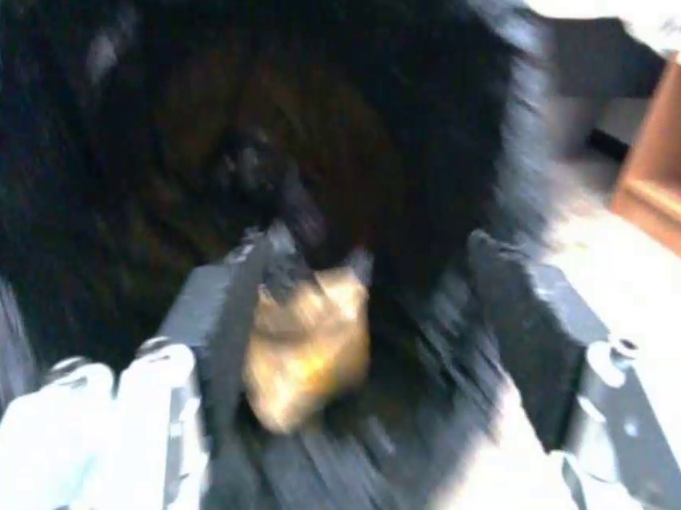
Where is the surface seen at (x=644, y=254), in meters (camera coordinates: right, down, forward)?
(0.652, -0.001, 0.832)

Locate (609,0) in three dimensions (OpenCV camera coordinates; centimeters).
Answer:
(50.7, -36.1, 73.8)

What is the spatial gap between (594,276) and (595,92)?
1.266ft

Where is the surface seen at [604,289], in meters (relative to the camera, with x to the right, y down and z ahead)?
(0.487, 0.048, 0.715)

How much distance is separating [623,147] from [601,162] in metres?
0.088

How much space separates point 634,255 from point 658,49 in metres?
0.363

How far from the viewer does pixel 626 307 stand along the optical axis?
68.5 centimetres

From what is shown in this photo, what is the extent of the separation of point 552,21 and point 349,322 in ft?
2.455

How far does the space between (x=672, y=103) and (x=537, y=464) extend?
802 millimetres

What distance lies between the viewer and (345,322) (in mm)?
251

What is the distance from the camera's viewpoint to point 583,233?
2.831 feet

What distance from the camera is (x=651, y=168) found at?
0.941m

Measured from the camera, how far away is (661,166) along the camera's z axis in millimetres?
948

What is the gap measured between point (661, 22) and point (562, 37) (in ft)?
0.867

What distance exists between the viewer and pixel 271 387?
0.248m

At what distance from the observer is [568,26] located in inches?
30.61

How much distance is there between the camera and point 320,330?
253 millimetres

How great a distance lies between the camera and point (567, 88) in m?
0.879
